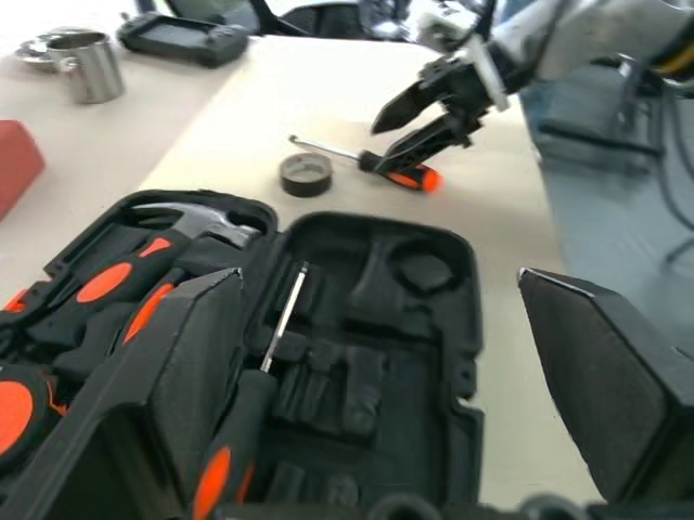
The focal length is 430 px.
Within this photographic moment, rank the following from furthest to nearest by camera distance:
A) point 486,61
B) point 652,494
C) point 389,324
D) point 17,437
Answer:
point 486,61
point 389,324
point 17,437
point 652,494

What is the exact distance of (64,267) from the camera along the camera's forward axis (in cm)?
28.3

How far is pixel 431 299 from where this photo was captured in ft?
0.922

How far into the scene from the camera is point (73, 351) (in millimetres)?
240

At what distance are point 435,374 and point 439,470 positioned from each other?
5.3 centimetres

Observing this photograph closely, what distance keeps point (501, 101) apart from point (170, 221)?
11.16 inches

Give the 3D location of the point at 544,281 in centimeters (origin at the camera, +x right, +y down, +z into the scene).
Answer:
(4.3, 0.4, 9.3)

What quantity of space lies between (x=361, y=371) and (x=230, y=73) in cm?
52.5

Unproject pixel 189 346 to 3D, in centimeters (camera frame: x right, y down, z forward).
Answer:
(-2.6, 1.4, 7.0)

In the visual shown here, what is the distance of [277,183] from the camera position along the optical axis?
0.409 metres

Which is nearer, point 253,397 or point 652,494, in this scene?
point 652,494

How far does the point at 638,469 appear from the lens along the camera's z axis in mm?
64

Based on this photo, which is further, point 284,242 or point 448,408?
point 284,242

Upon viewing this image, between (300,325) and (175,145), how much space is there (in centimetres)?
30.3

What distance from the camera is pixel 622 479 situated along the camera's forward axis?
0.066 m

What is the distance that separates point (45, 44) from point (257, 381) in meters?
0.531

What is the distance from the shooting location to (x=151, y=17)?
67.9cm

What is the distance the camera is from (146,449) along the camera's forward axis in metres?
0.062

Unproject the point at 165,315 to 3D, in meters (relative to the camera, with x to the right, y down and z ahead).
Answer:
(-0.031, 0.009, 0.072)

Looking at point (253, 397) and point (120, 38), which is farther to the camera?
point (120, 38)

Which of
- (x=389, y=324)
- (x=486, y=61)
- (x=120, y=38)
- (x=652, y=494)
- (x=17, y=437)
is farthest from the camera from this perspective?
(x=120, y=38)

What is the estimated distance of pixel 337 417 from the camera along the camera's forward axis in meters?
0.225

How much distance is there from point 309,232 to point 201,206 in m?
0.090
